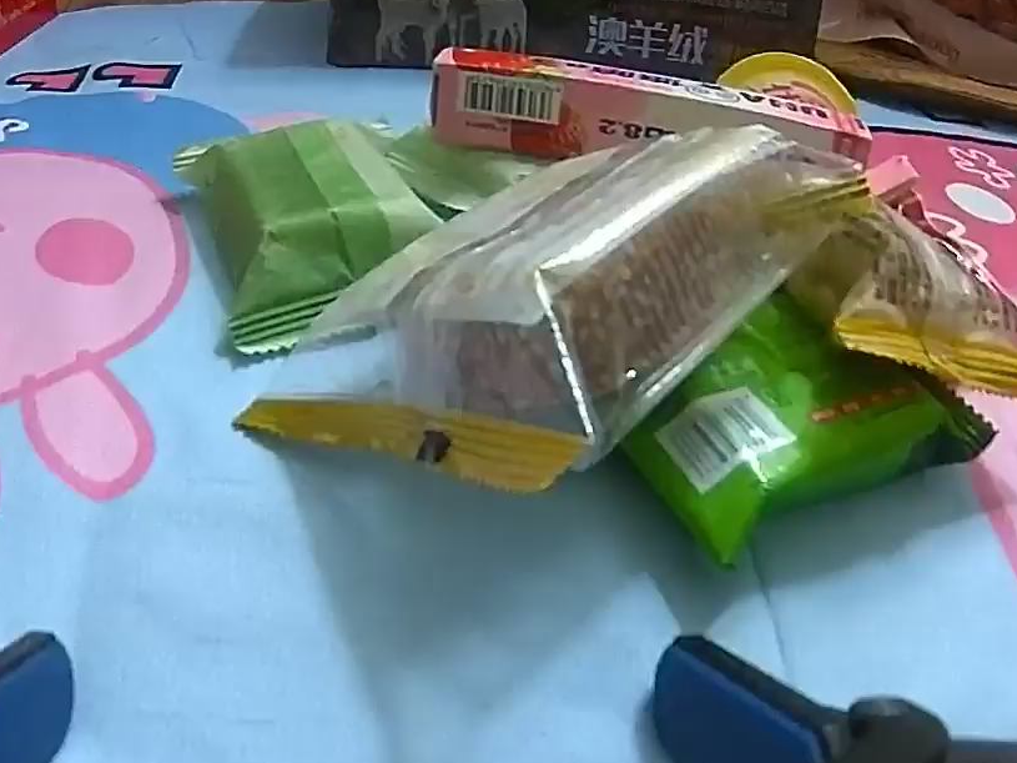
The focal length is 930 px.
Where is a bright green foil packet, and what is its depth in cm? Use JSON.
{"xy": [307, 206], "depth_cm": 21.6}
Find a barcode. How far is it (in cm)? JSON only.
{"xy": [724, 432], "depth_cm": 16.0}
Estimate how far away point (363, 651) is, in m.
0.152
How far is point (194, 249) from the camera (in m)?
0.241
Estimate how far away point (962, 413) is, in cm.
16.8
